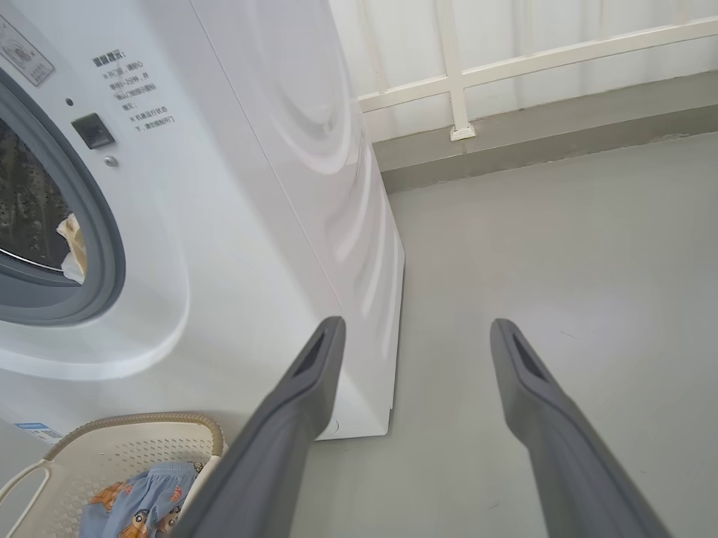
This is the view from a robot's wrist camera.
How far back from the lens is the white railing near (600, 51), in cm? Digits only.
86.5
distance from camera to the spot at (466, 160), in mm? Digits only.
988
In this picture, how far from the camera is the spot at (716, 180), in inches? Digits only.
26.6
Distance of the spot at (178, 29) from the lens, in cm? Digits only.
23.5
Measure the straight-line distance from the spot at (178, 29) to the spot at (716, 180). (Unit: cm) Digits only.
95.6
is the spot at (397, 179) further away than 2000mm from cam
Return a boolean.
False
